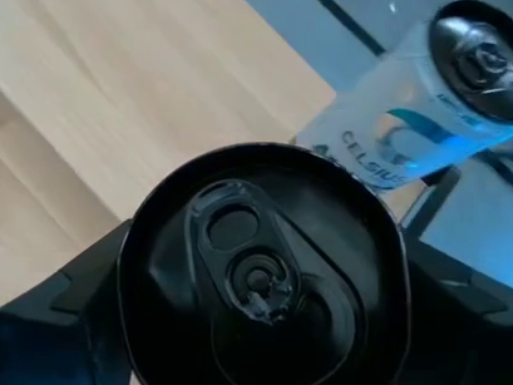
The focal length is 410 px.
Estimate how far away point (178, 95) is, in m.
0.29
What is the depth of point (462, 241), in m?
1.55
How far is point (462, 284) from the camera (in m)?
0.07
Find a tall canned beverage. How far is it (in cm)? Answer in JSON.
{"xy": [454, 93], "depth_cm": 13.8}
